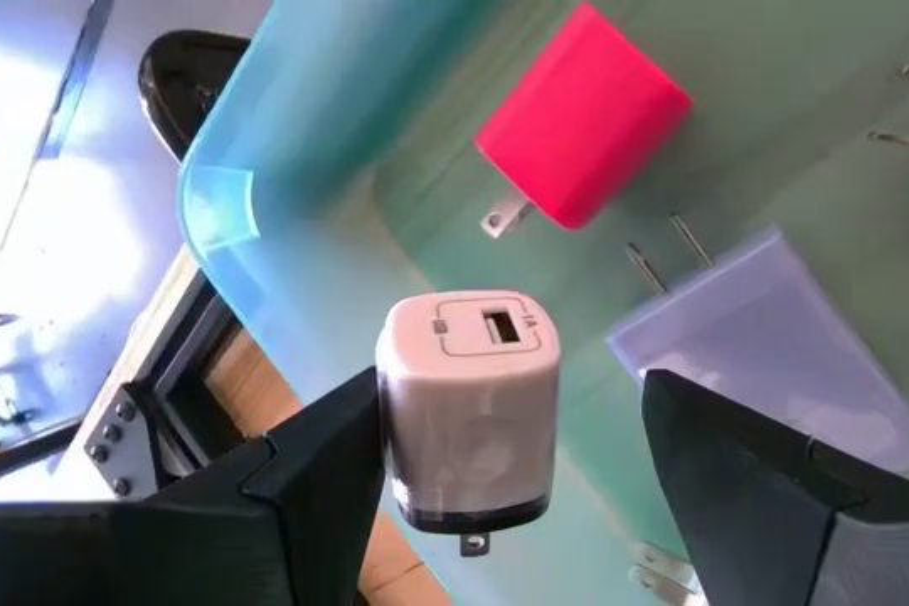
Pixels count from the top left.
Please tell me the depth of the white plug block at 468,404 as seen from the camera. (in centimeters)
8.4 cm
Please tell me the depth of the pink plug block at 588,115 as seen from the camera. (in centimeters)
12.0 cm
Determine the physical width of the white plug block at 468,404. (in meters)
0.028 m
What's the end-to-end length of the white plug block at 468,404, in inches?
1.7 in
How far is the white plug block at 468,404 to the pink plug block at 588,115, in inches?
2.9 in
